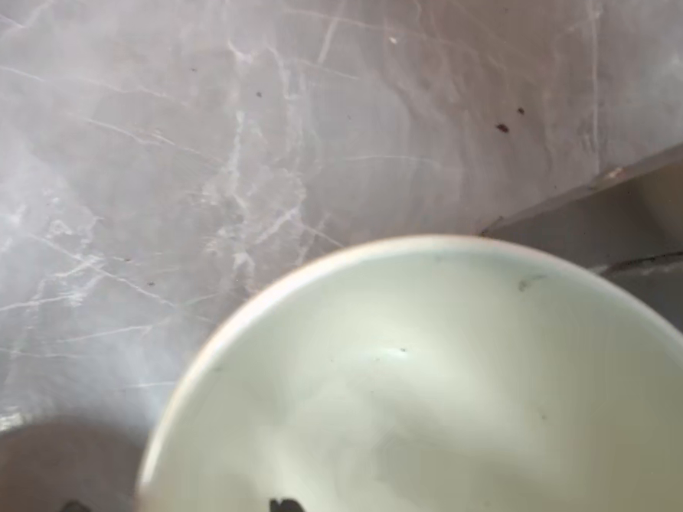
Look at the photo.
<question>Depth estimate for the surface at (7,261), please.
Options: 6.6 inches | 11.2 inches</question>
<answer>6.6 inches</answer>
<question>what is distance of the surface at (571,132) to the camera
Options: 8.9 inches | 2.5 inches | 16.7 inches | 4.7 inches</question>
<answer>8.9 inches</answer>
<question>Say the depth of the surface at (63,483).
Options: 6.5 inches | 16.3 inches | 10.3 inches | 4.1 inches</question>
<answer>6.5 inches</answer>
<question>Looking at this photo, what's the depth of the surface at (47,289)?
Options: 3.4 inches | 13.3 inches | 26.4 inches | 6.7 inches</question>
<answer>6.7 inches</answer>
